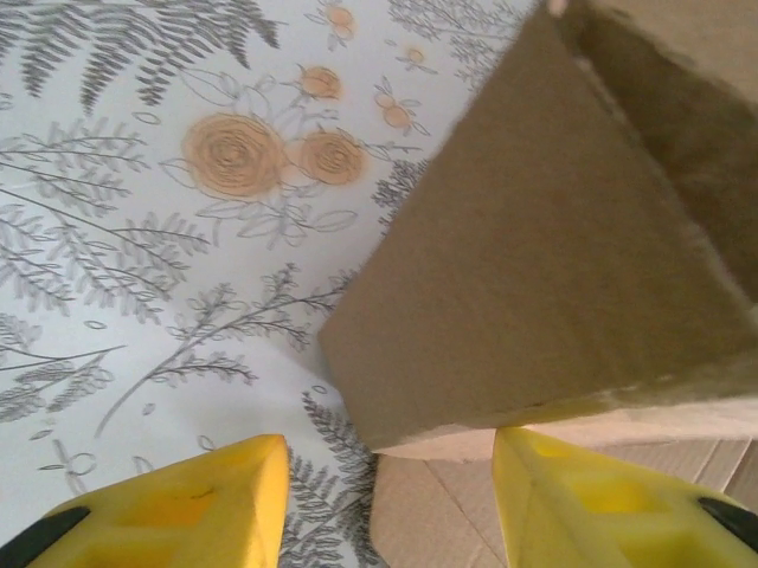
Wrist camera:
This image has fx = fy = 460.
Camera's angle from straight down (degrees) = 26°
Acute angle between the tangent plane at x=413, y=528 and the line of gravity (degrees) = 88°
